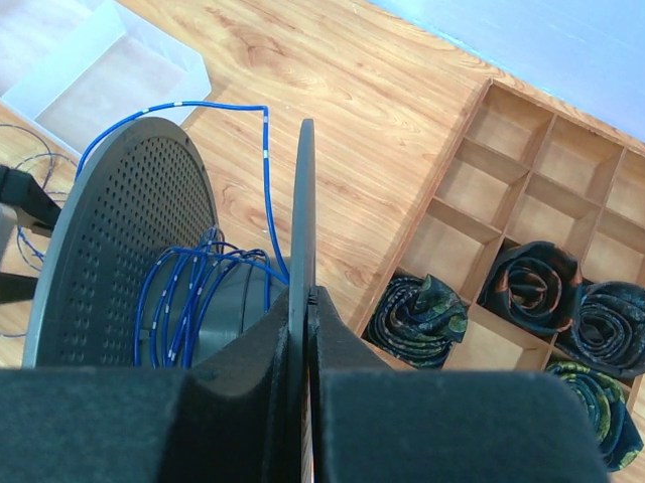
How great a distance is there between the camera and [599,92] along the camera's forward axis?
1.704 ft

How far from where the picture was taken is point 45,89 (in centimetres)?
50.9

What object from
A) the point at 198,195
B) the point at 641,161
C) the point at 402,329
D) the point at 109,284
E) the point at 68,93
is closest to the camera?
the point at 109,284

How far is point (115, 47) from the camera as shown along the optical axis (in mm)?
551

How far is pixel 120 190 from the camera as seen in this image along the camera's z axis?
0.145m

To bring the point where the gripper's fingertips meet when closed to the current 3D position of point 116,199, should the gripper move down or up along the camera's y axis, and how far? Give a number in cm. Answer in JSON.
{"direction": "up", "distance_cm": 3.2}

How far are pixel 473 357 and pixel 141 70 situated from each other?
1.707 ft

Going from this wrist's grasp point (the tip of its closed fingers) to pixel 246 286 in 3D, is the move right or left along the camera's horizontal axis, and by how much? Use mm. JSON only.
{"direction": "left", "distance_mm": 24}

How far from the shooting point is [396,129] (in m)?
0.534

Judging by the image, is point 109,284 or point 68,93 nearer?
point 109,284

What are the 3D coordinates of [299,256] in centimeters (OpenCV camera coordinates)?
(-0.6, 0.4, 11.9)

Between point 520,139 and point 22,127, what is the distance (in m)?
0.605

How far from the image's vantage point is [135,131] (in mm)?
152

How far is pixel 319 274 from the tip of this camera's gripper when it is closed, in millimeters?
328

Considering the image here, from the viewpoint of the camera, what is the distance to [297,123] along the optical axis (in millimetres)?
532

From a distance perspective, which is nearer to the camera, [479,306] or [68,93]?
[479,306]

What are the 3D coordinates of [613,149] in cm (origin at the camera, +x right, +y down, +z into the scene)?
(33.4, -10.6, 49.1)

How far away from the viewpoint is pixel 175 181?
0.604 ft

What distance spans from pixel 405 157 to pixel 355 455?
51.7cm

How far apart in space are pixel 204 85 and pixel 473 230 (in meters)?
0.358

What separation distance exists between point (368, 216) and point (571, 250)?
0.745 feet

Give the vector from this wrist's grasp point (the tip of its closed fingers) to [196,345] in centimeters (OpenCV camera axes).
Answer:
(-4.1, 2.0, 0.9)

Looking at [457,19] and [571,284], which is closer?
[571,284]

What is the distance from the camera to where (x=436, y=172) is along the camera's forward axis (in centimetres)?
48.7

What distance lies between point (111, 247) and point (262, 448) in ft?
0.344

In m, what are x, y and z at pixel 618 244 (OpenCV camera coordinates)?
(0.342, 0.003, 0.496)

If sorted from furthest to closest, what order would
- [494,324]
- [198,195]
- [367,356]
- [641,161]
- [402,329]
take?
[641,161], [494,324], [402,329], [198,195], [367,356]
